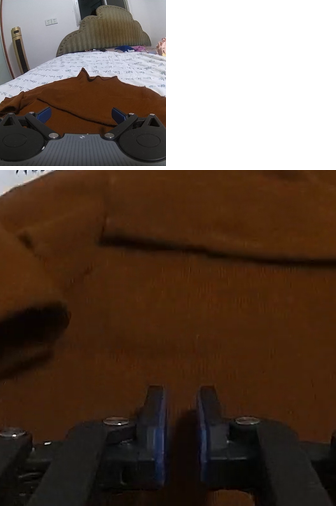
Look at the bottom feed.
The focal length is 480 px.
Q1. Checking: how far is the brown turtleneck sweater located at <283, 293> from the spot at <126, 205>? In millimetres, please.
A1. About 107 millimeters

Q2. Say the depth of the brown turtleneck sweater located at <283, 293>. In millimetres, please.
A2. About 226 millimeters

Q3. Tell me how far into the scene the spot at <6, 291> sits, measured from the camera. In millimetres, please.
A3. About 180 millimeters

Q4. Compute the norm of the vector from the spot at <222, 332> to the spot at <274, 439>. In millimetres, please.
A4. About 113 millimeters

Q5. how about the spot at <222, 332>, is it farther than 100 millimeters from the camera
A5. Yes

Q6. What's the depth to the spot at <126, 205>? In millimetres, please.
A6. About 269 millimeters

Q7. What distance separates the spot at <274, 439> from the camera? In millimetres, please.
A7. About 96 millimeters

